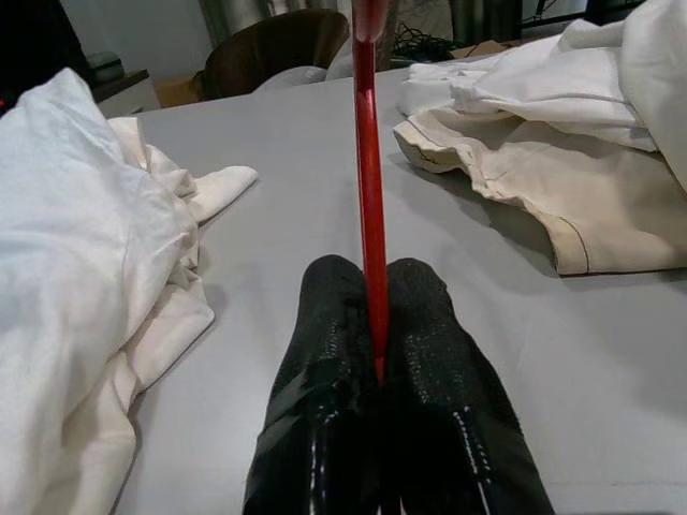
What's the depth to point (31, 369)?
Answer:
Maybe 16.0cm.
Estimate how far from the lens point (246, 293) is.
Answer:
It's roughly 26.1cm from the lens.
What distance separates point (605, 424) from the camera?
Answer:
15.7cm.
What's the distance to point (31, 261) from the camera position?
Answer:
The depth is 19.4cm.
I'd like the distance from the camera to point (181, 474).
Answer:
About 16.7cm.
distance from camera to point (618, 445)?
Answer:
15.0cm from the camera.
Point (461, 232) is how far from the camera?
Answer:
27.8cm from the camera.
